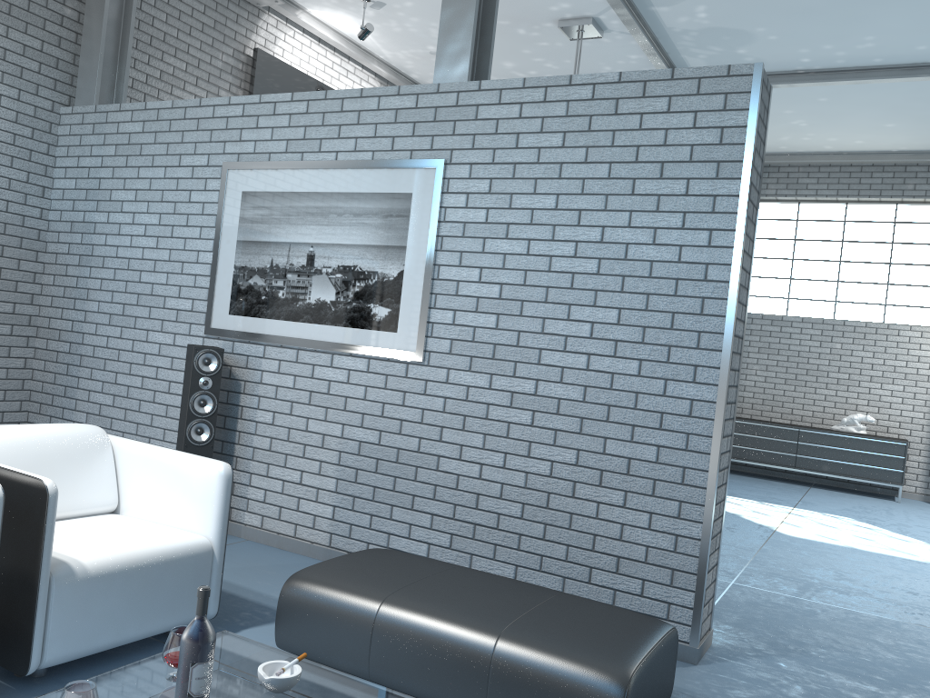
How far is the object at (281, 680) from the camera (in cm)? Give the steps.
Opposite edges: (257, 672), (301, 672)
True size ≈ 11.1 cm
Size in the image = 301 - 257 = 44 px
Focal length ≈ 810 px
Depth = focal length × true size / size in the image = 810 × 11.1 / 44 = 204.3 cm
